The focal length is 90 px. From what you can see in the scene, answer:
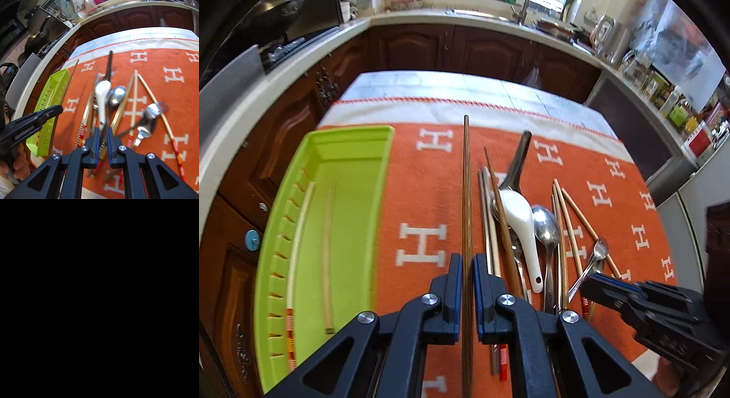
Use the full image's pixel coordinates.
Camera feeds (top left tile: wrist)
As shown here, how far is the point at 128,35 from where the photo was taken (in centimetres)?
31.9

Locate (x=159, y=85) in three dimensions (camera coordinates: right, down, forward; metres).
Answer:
(0.121, -0.029, 0.161)

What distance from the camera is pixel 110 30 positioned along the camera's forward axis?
2.377 feet

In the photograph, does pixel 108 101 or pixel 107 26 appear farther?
pixel 107 26

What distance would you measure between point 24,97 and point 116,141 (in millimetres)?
479

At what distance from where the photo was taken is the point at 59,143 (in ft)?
0.72

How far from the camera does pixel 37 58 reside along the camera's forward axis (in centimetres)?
45.4

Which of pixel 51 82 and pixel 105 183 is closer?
pixel 105 183

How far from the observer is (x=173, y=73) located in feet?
0.51

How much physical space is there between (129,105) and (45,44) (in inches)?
34.34

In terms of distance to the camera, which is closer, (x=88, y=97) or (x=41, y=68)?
(x=88, y=97)

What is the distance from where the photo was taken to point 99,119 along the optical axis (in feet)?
0.61

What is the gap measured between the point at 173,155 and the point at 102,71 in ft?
0.86

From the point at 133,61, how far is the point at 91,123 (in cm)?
19.2

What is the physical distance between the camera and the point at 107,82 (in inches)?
8.67

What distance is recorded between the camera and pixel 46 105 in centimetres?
32.7

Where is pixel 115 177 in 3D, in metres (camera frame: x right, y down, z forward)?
(0.026, 0.134, 0.120)
